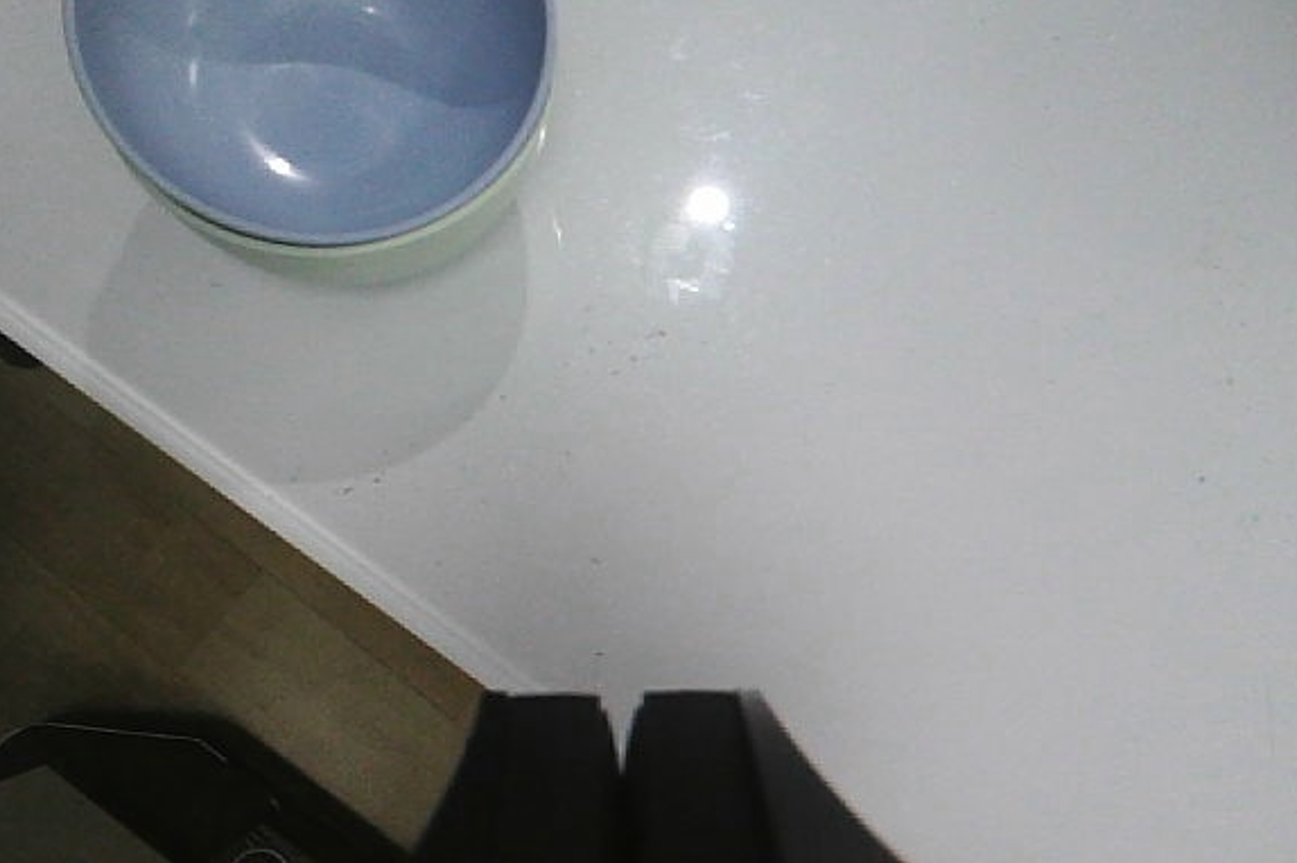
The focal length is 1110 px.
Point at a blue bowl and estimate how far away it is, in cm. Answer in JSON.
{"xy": [303, 102], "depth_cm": 37.8}
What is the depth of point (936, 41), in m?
0.42
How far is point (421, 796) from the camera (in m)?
1.14
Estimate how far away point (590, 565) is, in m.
0.35
